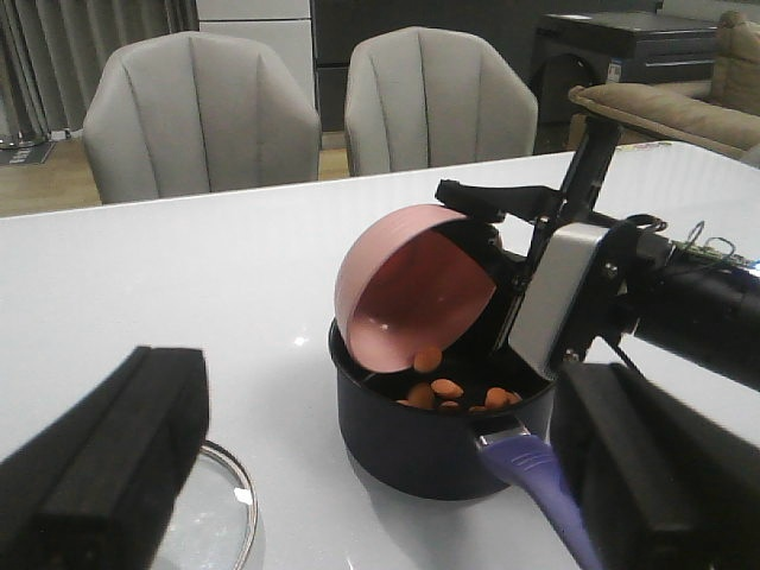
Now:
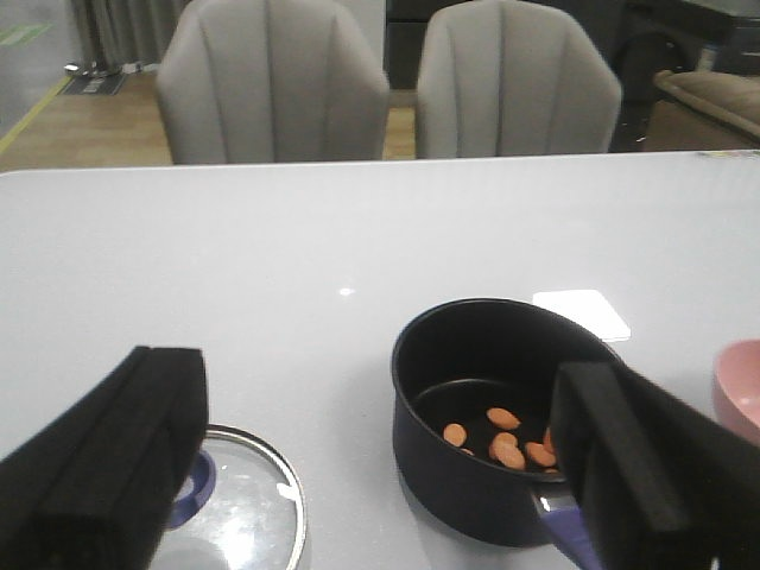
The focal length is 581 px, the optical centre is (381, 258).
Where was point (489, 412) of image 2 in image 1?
[434, 383]
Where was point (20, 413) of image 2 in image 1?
out of view
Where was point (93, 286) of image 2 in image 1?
[23, 321]
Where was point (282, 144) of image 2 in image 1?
[216, 181]
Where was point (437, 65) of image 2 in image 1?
[362, 93]
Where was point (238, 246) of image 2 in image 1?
[174, 269]
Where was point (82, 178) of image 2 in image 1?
[8, 224]
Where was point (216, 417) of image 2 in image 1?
hidden
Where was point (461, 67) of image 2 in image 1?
[385, 93]
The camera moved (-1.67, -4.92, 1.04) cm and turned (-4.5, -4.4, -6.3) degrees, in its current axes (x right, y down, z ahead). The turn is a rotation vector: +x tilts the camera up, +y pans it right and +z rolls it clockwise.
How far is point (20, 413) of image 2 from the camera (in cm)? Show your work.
Match in image 1: out of view, so can't triangulate
Depth by eye ≈ 45.2 cm
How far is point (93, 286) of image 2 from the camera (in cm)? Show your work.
Match in image 1: (23, 321)
Lens distortion: small
Corrected for the turn = (23, 321) rotated by (4.5, 4.4, 6.3) degrees = (81, 238)
Parallax in y = 238 − 286 = -48 px
Pixels from centre = 238 − 258 = -20 px
Depth = (focal length × move down − pixels from centre × move ahead) / parallax = (581 × (-4.92) − (-20) × 1.04) / (-48) = (-2858.52 − (-20.8)) / (-48) = -2837.72 / (-48) = 59.1 cm
